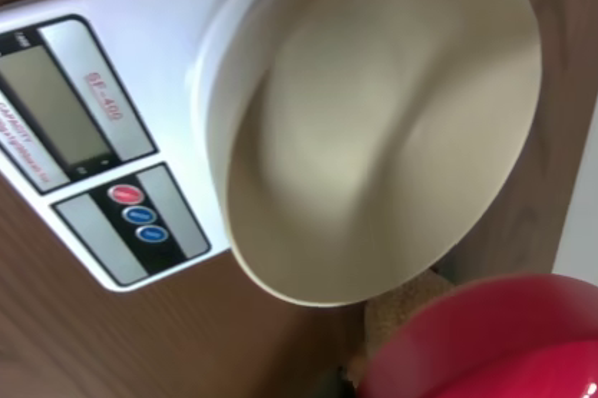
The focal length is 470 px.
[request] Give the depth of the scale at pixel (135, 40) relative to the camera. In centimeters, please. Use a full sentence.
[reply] The image puts the scale at pixel (135, 40) at a depth of 19.1cm.
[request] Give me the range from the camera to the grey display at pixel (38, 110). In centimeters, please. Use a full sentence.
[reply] Measured from the camera, the grey display at pixel (38, 110) is 19.0cm away.
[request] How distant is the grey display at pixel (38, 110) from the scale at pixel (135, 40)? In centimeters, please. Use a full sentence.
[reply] The 3D distance between the scale at pixel (135, 40) and the grey display at pixel (38, 110) comes to 5.0cm.
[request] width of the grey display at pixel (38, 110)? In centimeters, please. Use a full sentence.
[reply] The width of the grey display at pixel (38, 110) is 2.1cm.
